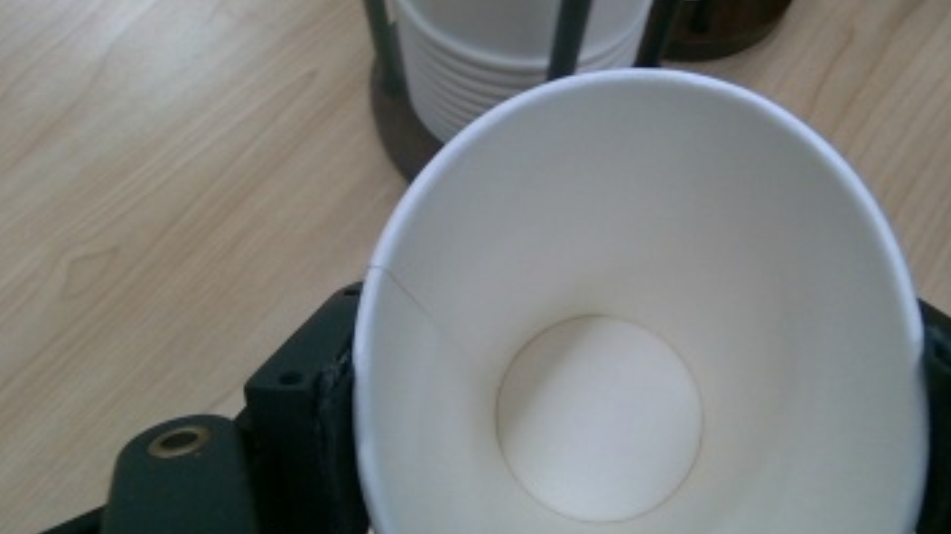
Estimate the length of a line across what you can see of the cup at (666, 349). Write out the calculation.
Real size ≈ 7.1 cm
Endpoints: (356, 349), (919, 349)
Size in the image = 919 - 356 = 563 px
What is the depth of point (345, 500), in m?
0.070
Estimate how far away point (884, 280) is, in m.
0.077
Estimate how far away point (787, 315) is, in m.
0.092
